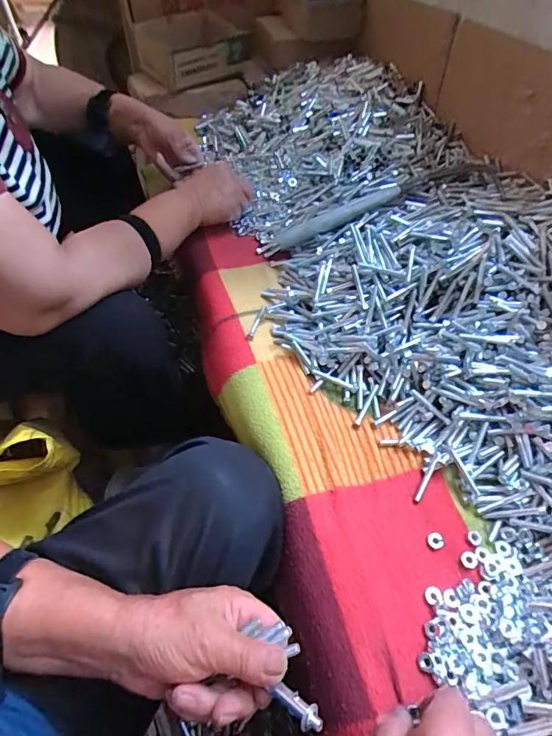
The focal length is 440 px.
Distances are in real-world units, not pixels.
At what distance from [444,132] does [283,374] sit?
0.512 metres

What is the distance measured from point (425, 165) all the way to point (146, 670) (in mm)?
727

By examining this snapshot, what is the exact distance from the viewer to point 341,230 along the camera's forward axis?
61.9 centimetres

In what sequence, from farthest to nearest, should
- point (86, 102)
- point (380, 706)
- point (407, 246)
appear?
point (86, 102)
point (407, 246)
point (380, 706)

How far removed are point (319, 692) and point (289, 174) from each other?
2.281 feet

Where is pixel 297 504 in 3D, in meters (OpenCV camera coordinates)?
(0.022, 0.137, 0.440)

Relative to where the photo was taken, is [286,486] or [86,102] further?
[86,102]

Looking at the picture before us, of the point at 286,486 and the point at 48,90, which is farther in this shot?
the point at 48,90

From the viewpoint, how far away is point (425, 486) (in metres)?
0.461

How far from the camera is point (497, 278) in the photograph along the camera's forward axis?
512 millimetres

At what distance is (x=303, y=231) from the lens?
638 mm

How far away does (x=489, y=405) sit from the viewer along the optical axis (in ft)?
1.548

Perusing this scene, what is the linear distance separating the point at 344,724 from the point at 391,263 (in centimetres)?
47.3

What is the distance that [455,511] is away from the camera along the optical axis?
450mm

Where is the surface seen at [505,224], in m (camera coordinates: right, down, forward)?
(0.281, -0.176, 0.537)

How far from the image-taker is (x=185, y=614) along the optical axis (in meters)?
0.323

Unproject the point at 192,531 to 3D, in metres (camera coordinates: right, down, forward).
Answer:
(-0.071, 0.139, 0.373)

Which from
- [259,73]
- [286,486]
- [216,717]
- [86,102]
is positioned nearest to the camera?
[216,717]

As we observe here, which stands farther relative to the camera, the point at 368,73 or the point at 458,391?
the point at 368,73

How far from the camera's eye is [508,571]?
0.410 metres

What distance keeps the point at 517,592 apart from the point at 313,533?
7.49 inches

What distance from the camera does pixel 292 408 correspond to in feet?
1.658

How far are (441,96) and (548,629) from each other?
29.70 inches
